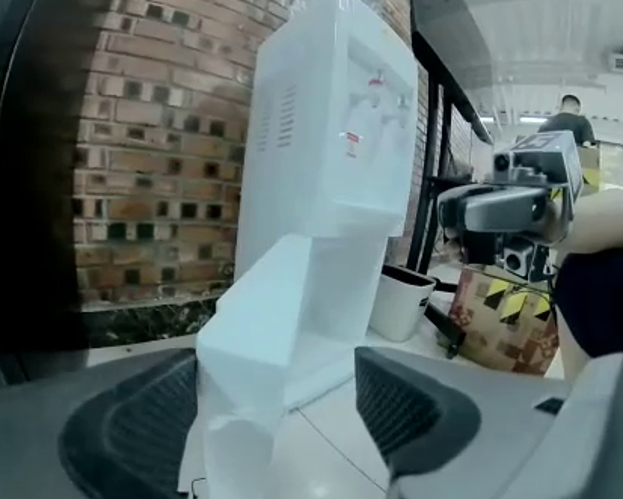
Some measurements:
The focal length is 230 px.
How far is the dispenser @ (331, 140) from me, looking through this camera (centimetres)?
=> 32.9 centimeters
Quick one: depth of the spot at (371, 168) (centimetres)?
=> 46.0 centimeters
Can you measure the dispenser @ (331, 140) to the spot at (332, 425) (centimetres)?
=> 57.6 centimeters
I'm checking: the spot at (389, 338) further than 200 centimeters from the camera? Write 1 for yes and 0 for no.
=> 0
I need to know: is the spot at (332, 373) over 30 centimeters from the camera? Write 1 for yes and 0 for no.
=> 1
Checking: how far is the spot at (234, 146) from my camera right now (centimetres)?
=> 61.1 centimeters
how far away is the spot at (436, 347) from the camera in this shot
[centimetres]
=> 80.3 centimeters
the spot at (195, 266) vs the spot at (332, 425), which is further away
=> The spot at (195, 266)
